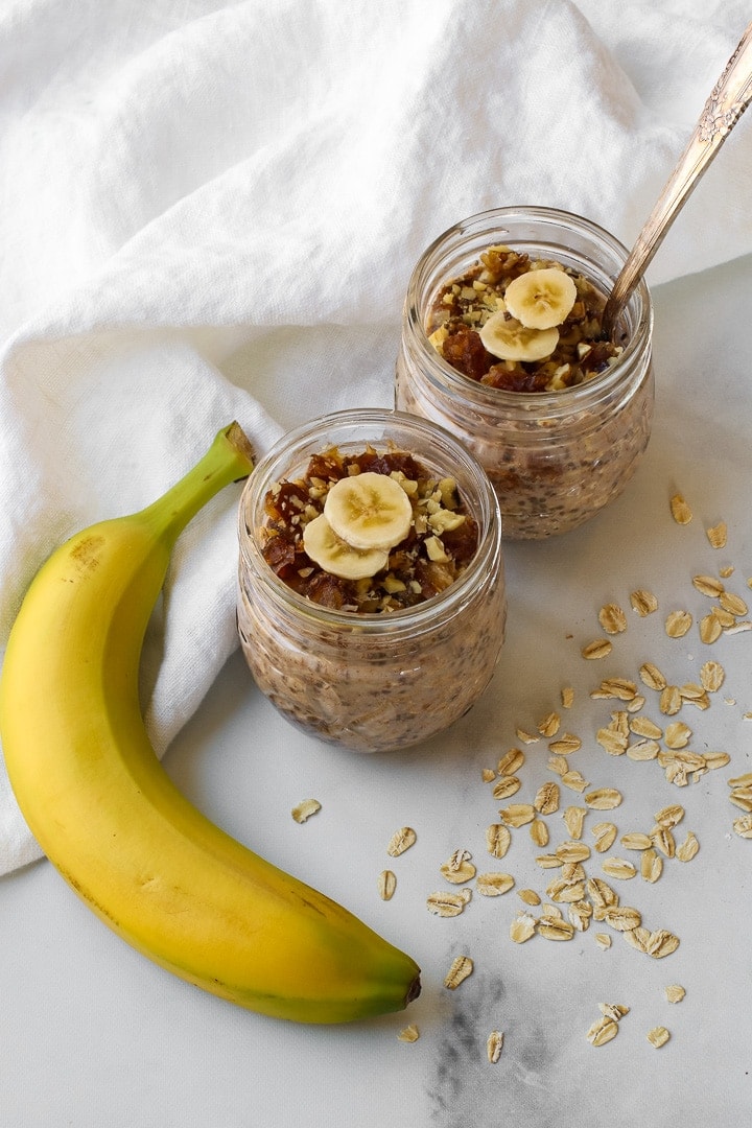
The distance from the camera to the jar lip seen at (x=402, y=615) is 52 cm.
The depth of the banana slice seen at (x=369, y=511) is 54 cm.
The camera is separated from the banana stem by 60 cm.
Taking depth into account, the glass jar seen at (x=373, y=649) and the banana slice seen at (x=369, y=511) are 4 cm apart.
